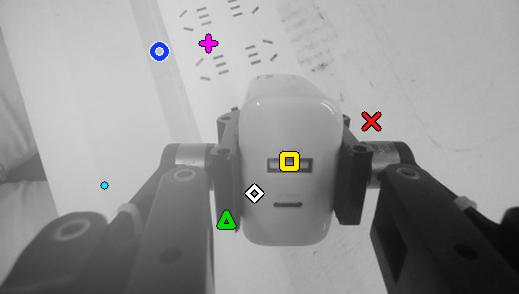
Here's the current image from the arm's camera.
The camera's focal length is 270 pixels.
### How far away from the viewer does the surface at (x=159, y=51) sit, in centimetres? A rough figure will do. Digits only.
23

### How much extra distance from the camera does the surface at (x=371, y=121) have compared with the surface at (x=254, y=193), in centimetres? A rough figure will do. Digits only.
13

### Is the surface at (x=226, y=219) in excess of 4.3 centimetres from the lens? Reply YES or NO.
YES

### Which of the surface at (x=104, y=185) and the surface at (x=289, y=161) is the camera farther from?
surface at (x=104, y=185)

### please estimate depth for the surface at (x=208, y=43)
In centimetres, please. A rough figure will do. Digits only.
20

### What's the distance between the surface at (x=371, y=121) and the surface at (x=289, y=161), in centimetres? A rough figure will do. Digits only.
16

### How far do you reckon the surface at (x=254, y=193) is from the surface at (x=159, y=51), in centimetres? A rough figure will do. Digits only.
19

